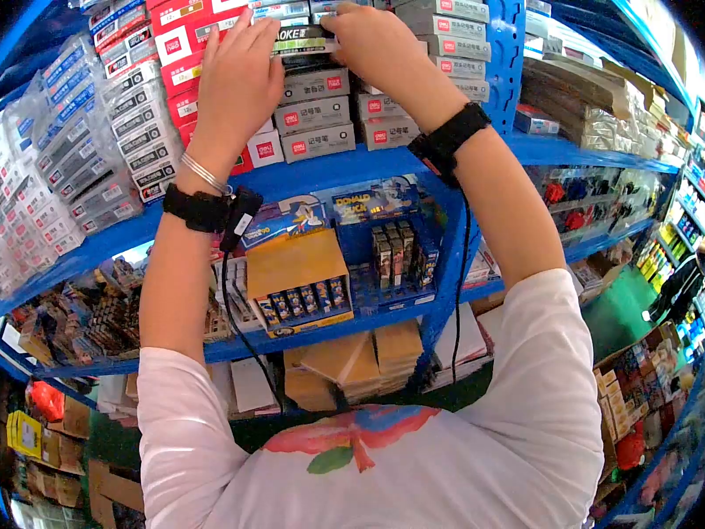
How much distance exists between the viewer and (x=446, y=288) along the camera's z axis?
2.264ft

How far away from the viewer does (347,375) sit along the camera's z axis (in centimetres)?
88.8

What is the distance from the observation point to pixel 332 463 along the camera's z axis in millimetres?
221

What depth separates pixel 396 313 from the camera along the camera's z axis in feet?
2.21

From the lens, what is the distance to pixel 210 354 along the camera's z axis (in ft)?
2.10

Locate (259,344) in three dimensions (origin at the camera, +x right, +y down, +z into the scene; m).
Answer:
(-0.238, 0.202, 0.647)

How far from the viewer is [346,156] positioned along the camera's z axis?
33.4cm

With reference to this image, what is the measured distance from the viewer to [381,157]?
347mm

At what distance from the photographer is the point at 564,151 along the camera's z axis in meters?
0.44

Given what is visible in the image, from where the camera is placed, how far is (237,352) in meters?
0.65

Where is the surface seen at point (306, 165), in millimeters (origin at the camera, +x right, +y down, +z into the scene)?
(-59, -128, 332)
